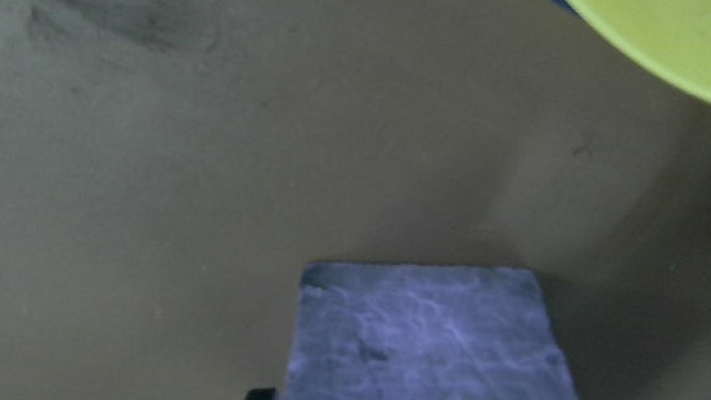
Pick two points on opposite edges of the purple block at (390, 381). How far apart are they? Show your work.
Actual size ≈ 5.7 cm
Edges: (286, 381), (572, 381)
Size in pixels = 572 − 286 = 286 px
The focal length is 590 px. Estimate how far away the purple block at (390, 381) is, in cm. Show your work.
Depth = focal length × actual size ÷ size in pixels = 590 × 5.7 ÷ 286 = 11.8 cm
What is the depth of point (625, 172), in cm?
14.4
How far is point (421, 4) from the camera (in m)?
0.128
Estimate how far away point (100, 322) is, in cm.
16.7
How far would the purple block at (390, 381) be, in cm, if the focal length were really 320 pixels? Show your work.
Depth = focal length × actual size ÷ size in pixels = 320 × 5.7 ÷ 286 = 6.4 cm
